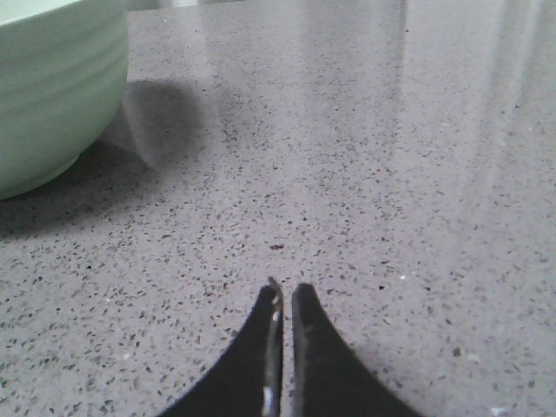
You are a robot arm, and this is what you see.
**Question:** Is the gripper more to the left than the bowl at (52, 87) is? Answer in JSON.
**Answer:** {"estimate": false}

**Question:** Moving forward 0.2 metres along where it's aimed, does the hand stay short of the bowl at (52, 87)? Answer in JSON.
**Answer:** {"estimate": false}

